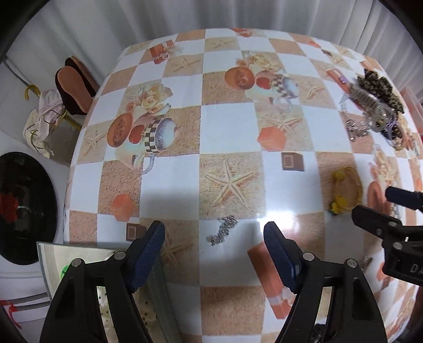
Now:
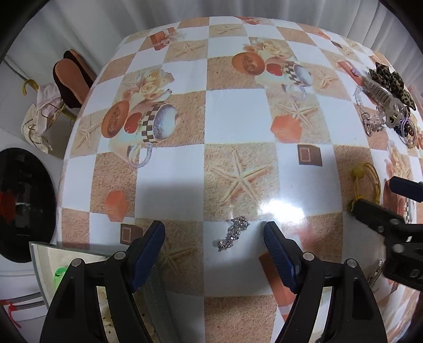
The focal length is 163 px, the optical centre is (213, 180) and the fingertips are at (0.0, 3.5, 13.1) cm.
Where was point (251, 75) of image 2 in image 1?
[241, 90]
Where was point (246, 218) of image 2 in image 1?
[235, 217]
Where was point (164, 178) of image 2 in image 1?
[164, 184]
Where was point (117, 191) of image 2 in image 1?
[123, 194]
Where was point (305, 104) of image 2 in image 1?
[290, 115]
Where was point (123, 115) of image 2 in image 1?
[127, 126]
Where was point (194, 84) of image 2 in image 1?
[191, 99]
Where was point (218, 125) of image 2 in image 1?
[211, 137]
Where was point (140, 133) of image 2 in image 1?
[143, 144]
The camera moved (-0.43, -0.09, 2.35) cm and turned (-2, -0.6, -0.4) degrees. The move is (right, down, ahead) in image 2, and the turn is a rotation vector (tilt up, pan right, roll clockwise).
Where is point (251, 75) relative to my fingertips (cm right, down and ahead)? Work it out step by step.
In image 1: (241, 90)
Lens distortion: too large to triangulate
Estimated depth ≈ 15.7 cm
Right of the camera ≈ 4.4 cm
Down from the camera ≈ -12.1 cm
Offset = (right, down, depth) − fingertips = (4.4, -12.1, 15.7) − (0.0, 3.5, 13.1) = (4.4, -15.6, 2.6) cm
Between the fingers? no
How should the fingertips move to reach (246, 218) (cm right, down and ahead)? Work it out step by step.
In image 1: (235, 217)
Lens distortion: small
With the camera's turn undone = (235, 217) rotated by (2, 0.6, 0.4) degrees = (236, 211)
Shift in x = 236 − 246 = -10 px
Pixels from centre = 236 − 213 = 23 px
Depth = (focal length × move right − pixels from centre × move ahead) / shift = (163 × (-0.43) − 23 × 2.35) / (-10) = (-70.09 − 54.05) / (-10) = -124.14 / (-10) = 12.4 cm
Right of the camera = (x − centre x) × depth / focal length = (246 − 213) × 12.4 / 163 = 2.5 cm
Down from the camera = (y − centre y) × depth / focal length = (218 − 180) × 12.4 / 163 = 2.9 cm
Offset = (right, down, depth) − fingertips = (2.5, 2.9, 12.4) − (0.0, 3.5, 13.1) = (2.5, -0.6, -0.7) cm
Between the fingers? maybe
